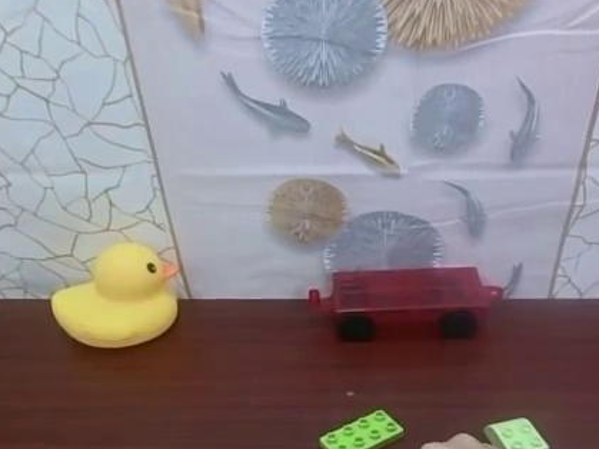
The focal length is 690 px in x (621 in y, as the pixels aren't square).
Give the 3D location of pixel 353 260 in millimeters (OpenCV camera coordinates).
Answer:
(56, 41, 712)

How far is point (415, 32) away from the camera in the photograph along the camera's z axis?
571 millimetres

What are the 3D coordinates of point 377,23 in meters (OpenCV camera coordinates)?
(0.063, -0.173, 0.571)

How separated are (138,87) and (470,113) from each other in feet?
0.95

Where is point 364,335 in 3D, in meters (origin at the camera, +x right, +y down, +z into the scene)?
(0.066, 0.123, 0.684)

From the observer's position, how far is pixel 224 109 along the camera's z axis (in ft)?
2.06

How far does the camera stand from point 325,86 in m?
0.60

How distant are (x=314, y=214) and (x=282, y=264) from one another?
83 mm

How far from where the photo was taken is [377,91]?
1.981 ft

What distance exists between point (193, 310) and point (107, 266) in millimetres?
120

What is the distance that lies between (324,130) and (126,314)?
0.27 meters

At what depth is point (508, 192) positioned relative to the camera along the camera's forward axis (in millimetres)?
653

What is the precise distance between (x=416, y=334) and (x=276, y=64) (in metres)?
0.31

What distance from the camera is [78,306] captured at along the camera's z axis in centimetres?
68.9

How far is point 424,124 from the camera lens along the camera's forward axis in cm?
61.7

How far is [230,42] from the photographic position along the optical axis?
0.59 metres

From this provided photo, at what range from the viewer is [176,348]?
2.313 feet
